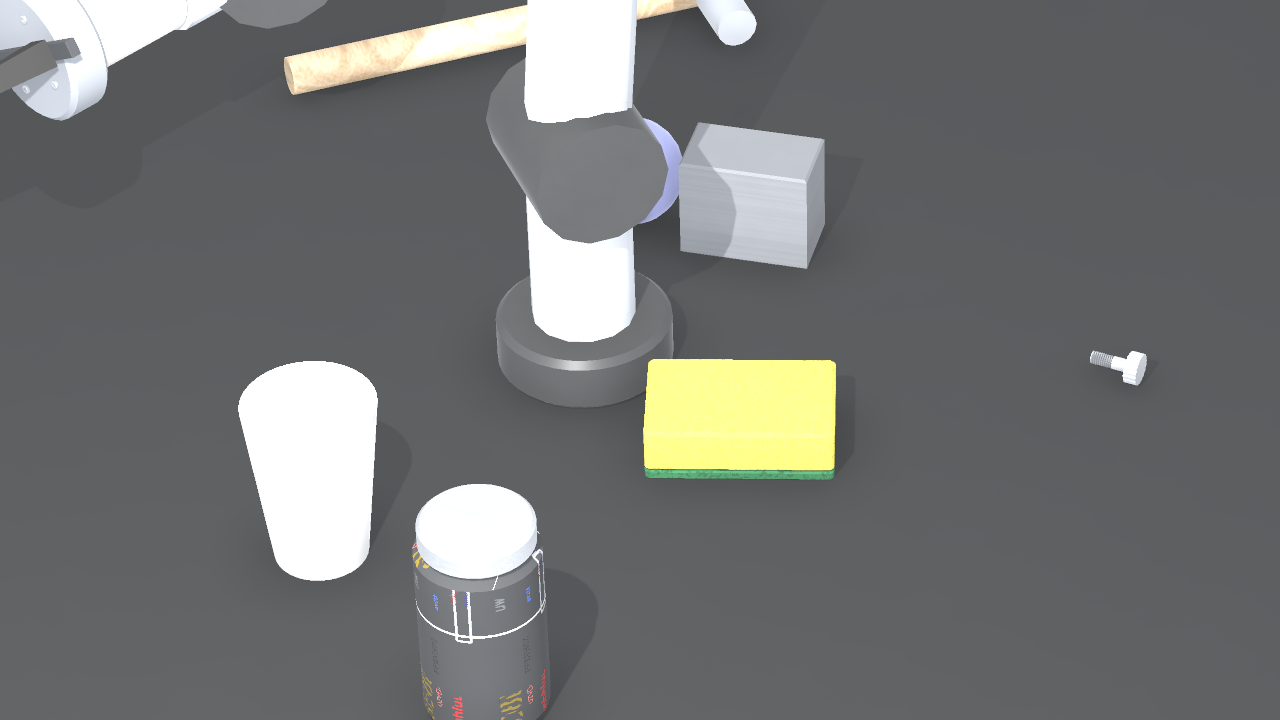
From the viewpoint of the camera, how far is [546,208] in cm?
249.0

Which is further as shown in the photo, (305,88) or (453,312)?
(305,88)

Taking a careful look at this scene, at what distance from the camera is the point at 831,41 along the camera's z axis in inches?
113.34

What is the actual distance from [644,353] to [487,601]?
316mm

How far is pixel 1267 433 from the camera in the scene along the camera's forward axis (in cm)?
254.9

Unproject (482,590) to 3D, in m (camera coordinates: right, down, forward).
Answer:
(-0.082, 0.120, 2.293)

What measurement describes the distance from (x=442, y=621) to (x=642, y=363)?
314 mm

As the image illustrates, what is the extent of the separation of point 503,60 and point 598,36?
1.403 feet

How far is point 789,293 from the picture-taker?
2667 millimetres

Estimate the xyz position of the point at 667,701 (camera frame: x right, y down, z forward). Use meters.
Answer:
(0.015, 0.185, 2.384)

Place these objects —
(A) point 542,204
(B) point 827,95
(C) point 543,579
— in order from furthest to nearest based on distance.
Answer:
(B) point 827,95, (A) point 542,204, (C) point 543,579

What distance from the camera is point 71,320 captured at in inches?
104.93

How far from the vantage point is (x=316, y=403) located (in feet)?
8.09

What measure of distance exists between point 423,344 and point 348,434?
0.24 metres

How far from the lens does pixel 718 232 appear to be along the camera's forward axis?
2.68 m

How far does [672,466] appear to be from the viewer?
2.52 metres

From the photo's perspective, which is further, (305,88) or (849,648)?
(305,88)
